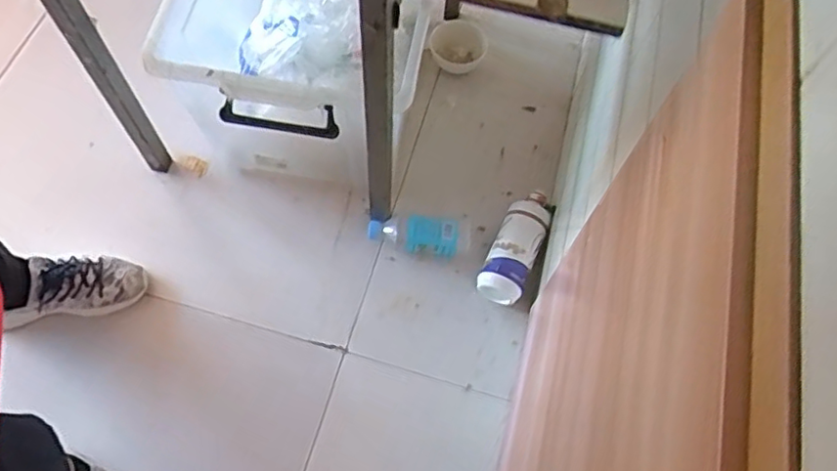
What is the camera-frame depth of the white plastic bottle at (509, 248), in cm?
107.0
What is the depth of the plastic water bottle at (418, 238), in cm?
108.7
